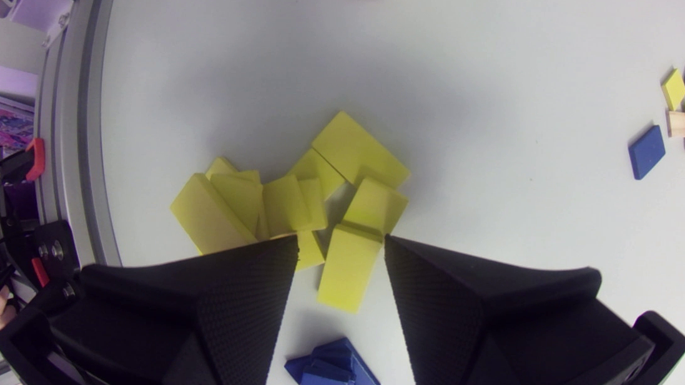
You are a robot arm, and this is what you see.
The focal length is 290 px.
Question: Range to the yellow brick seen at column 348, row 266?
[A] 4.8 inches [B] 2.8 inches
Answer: [A]

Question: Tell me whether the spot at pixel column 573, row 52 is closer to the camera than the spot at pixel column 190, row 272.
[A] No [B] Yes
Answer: [A]

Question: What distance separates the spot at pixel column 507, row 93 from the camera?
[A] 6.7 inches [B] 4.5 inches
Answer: [B]

